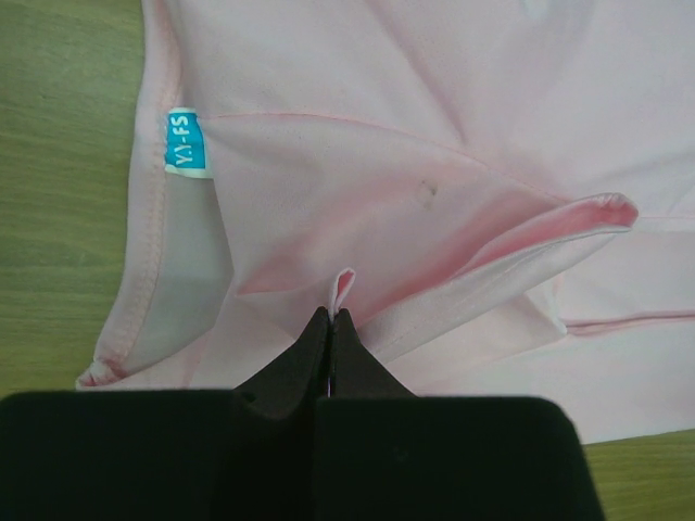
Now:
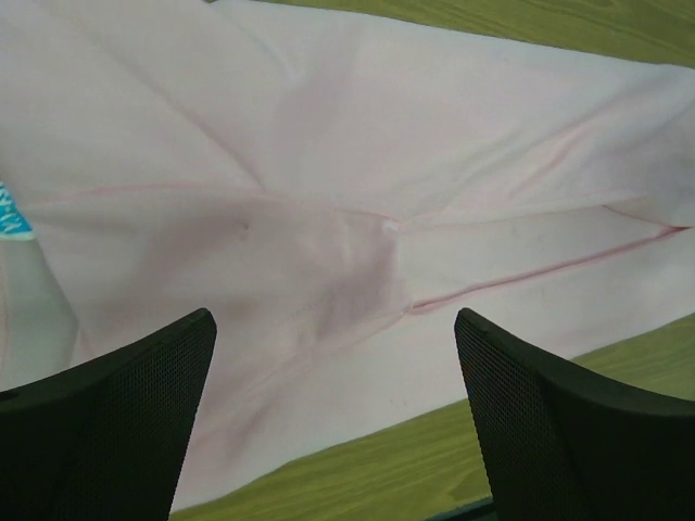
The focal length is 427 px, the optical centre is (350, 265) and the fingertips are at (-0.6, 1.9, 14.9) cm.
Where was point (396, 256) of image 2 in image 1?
[584, 261]
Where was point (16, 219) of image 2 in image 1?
[189, 153]
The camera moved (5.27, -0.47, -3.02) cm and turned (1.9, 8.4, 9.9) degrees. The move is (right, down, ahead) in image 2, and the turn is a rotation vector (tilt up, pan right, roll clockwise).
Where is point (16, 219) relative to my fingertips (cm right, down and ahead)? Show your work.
Same point in image 1: (189, 153)
Lens distortion: small
With the camera's turn undone = (189, 153) rotated by (-1.9, -8.4, -9.9) degrees = (97, 197)
Shift in x = 97 − 16 = 81 px
Pixels from centre = 97 − 350 = -253 px
Depth = (focal length × move right − pixels from centre × move ahead) ÷ shift = (427 × 5.27 − (-253) × (-3.02)) ÷ 81 = (2250.29 − 764.06) ÷ 81 = 1486.23 ÷ 81 = 18.3 cm
Right of the camera ≈ -14.5 cm
Down from the camera ≈ -2.0 cm
From the fingertips = (right, down, depth) − fingertips = (-14.5, -2.0, 18.3) − (-0.6, 1.9, 14.9) = (-13.9, -3.9, 3.4) cm
Would closing now pinch that exact spot? no
